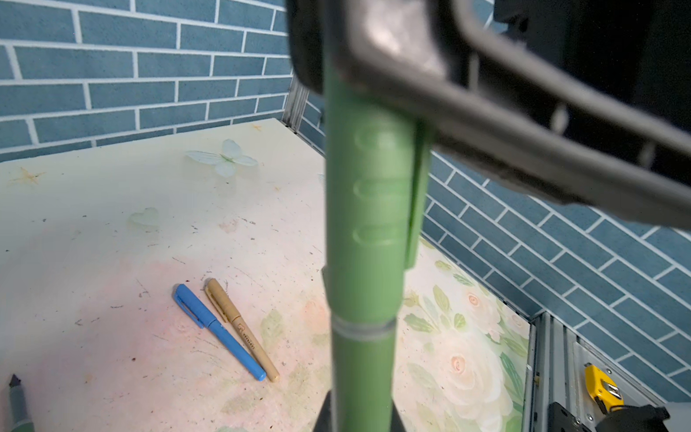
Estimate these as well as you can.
Please determine how far apart the surface at column 456, row 342 and the golden capped pen at column 244, row 331 are. In centimeters, please.
Answer:
about 31.5 cm
Estimate depth: the golden capped pen at column 244, row 331. In centimeters, please.
Answer:
about 33.3 cm
What's the z-distance of the surface at column 87, row 382 from the camera? In centimeters, please.
Answer:
about 26.3 cm
